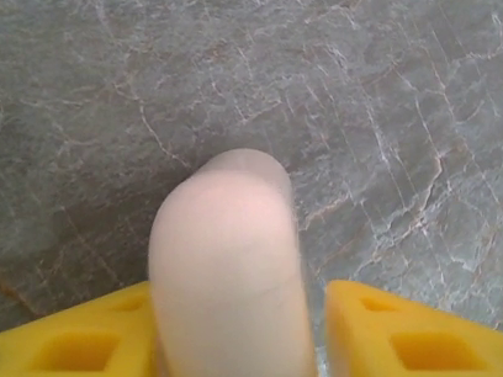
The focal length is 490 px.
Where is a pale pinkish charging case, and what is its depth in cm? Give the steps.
Pixel: (228, 282)
Endpoints: (153, 300), (302, 279)
Size in the image = √((302 - 153)² + (300 - 279)²) = 150 px
True size ≈ 2.0 cm
Depth = focal length × true size / size in the image = 490 × 2.0 / 150 = 6.5 cm
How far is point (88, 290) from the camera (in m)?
0.100
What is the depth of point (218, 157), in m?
0.112
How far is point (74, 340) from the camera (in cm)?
6.6
